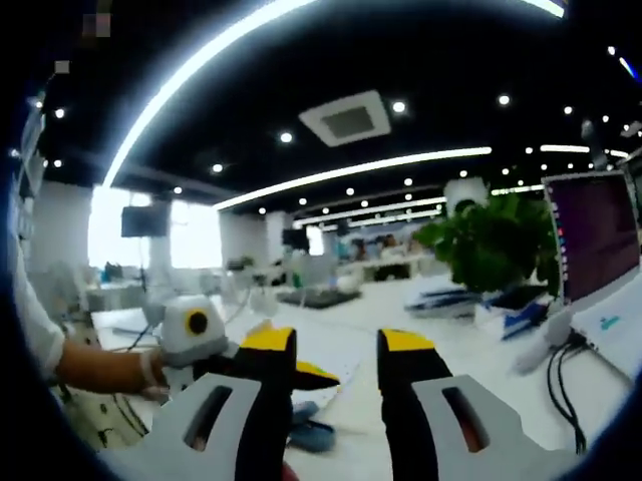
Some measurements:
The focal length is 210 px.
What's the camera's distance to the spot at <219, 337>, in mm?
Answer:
178
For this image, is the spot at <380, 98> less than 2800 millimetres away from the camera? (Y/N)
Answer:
Y
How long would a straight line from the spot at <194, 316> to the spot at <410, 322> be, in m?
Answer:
0.466
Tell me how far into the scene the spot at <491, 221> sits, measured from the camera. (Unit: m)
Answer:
0.336
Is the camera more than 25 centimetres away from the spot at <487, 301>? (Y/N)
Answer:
Y
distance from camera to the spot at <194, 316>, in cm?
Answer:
15.9
